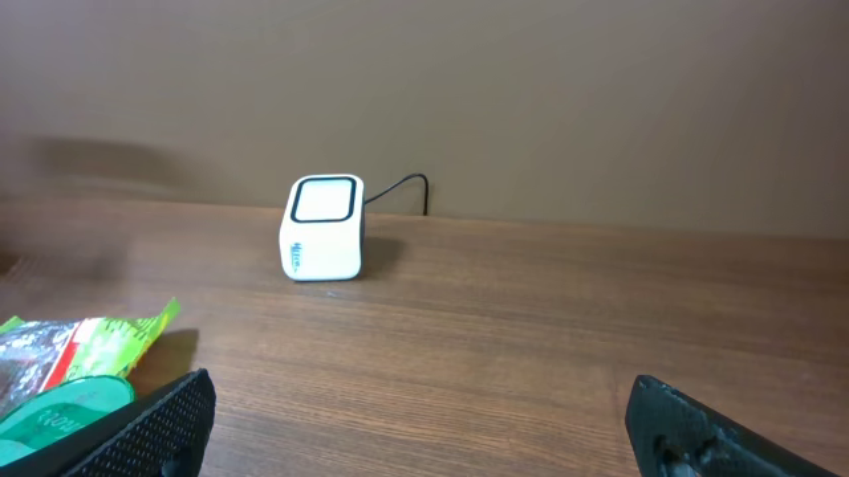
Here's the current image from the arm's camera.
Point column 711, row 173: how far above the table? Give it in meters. 0.079 m
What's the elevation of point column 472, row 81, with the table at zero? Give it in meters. 0.191 m
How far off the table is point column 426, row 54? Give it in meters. 0.223 m
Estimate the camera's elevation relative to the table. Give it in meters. 0.256 m
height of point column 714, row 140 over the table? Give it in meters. 0.121 m
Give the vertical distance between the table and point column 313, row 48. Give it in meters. 0.234 m
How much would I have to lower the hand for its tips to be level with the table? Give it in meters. 0.183 m
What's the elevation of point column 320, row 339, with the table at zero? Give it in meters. 0.000 m
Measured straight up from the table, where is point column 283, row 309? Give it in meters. 0.000 m
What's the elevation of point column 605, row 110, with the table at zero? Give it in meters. 0.155 m
